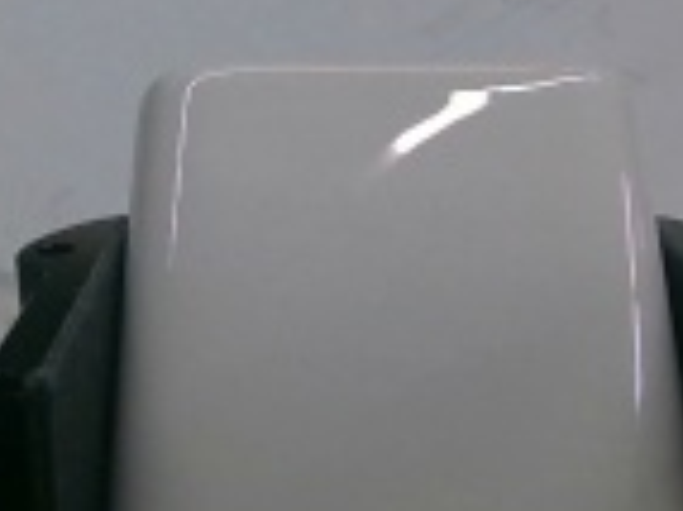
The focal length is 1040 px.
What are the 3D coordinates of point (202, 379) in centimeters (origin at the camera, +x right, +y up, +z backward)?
(-1.3, -1.2, -9.5)

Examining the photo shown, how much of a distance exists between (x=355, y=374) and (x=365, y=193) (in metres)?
0.02

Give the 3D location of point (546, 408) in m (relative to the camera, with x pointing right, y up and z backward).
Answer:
(0.018, -0.014, -0.094)

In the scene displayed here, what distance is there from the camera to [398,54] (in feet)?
0.83

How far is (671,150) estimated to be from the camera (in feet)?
0.79

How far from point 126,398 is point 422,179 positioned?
3.7cm

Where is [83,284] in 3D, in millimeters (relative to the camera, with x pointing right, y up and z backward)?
(-24, -3, -93)

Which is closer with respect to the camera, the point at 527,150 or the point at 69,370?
the point at 69,370

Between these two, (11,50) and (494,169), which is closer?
(494,169)

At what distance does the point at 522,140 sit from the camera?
0.11 m

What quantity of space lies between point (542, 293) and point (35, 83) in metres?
0.17

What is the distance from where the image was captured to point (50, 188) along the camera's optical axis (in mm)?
214

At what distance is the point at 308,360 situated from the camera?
0.10m

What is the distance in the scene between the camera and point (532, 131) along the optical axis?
4.36 inches

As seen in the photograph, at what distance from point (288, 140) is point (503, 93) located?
2.4 cm

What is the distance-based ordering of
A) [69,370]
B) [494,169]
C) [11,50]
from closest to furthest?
1. [69,370]
2. [494,169]
3. [11,50]

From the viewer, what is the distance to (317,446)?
3.63 inches

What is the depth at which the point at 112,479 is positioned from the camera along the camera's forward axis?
93 millimetres

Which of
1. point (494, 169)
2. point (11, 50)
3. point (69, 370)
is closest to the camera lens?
point (69, 370)

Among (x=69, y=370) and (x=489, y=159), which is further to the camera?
(x=489, y=159)

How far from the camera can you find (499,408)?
0.09m
